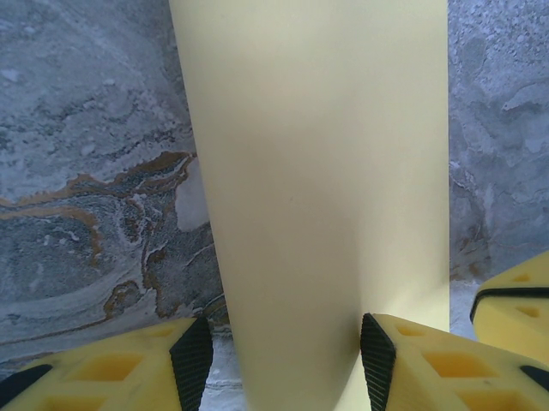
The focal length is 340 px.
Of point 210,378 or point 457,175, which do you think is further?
point 457,175

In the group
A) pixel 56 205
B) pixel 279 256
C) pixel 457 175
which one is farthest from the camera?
pixel 457 175

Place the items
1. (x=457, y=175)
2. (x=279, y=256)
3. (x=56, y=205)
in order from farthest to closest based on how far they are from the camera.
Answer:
(x=457, y=175)
(x=279, y=256)
(x=56, y=205)

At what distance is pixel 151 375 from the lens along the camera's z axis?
6.0 centimetres

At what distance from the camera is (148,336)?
0.075m

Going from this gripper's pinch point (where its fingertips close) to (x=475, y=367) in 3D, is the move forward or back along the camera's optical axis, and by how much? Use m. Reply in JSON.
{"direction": "back", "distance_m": 0.028}

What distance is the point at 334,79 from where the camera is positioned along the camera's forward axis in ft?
0.295

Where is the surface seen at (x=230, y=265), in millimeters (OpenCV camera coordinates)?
(-13, 16, 91)

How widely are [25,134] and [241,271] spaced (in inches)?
2.29

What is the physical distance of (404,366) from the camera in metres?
0.063

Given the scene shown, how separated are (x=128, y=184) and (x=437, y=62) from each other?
9.8 cm

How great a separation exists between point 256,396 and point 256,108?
0.086 m

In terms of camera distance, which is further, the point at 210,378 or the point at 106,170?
the point at 210,378

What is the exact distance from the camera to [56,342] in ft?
0.259

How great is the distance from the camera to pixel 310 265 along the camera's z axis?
0.321 ft

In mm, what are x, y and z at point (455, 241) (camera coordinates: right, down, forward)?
(66, 13, 125)

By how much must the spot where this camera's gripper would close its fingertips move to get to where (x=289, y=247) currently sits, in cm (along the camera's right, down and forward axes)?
(0.2, -2.3, 0.2)

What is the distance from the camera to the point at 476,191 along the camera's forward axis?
4.89 inches

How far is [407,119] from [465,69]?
0.099 ft

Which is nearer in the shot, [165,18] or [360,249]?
[165,18]

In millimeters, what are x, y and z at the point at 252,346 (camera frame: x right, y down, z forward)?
(-8, 41, 98)

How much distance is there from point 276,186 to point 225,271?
0.027m

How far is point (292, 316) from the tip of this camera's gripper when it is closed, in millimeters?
7

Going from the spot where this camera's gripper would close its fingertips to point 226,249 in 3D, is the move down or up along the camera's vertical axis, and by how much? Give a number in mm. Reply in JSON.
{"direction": "up", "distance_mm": 23}

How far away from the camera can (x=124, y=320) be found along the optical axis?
0.084 meters

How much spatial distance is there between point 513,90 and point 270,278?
11.1cm

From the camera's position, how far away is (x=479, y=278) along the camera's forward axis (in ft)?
0.443
